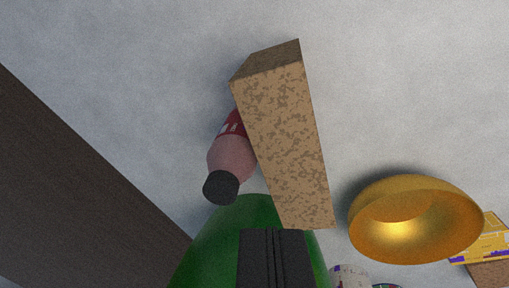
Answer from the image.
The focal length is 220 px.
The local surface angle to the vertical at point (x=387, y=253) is 9 deg.
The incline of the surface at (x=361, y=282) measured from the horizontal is 85 deg.
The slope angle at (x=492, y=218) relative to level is 90 deg.
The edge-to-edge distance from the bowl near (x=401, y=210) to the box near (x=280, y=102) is 5 centimeters.
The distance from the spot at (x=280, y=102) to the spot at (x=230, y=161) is 7 centimeters.
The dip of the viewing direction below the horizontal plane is 56 deg.
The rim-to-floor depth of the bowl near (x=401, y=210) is 5 centimeters.
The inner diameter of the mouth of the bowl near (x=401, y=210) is 15 centimeters.
